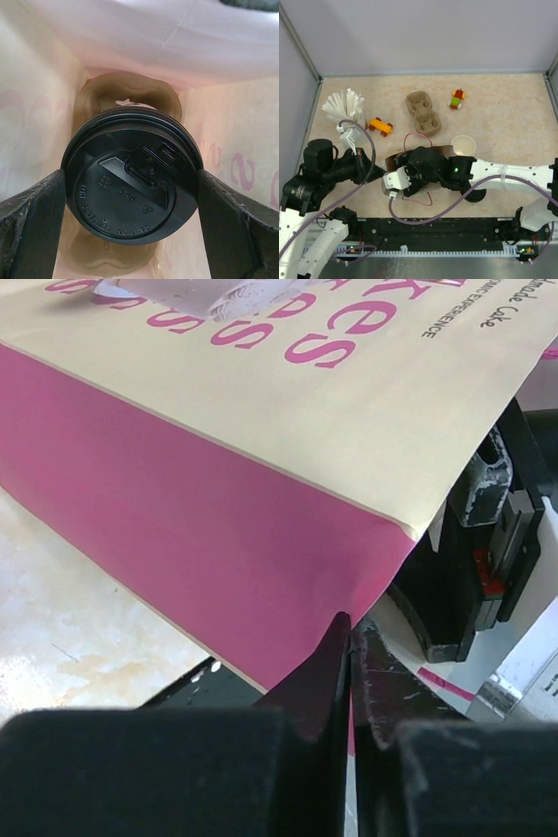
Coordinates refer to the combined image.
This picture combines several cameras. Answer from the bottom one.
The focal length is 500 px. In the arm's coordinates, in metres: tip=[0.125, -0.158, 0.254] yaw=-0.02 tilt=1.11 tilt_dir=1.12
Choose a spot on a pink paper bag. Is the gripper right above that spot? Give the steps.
Pink paper bag: at (200, 511)
Where the gripper would land: (117, 609)
Gap right in the image ≈ -0.033 m, after correcting for the viewing angle (in raw pixels, the point is right of the landing spot)
Gap up in the image ≈ 0.034 m
Image right, in the arm's axes = (cos(yaw), sin(yaw)) = (cos(-0.02), sin(-0.02)) = (1.000, -0.020)
Image up, in the arm's axes = (-sin(yaw), cos(yaw)) = (0.020, 1.000)
Move = gap right * image right + gap up * image up = -0.033 * (1.000, -0.020) + 0.034 * (0.020, 1.000) = (-0.032, 0.035) m
Goal = tip + move = (0.125, -0.158) + (-0.032, 0.035) = (0.093, -0.123) m
Length of the move = sqrt((-0.032)^2 + 0.035^2) = 0.047 m
Lined up (within 0.02 m)? 0.047 >= 0.02, so no
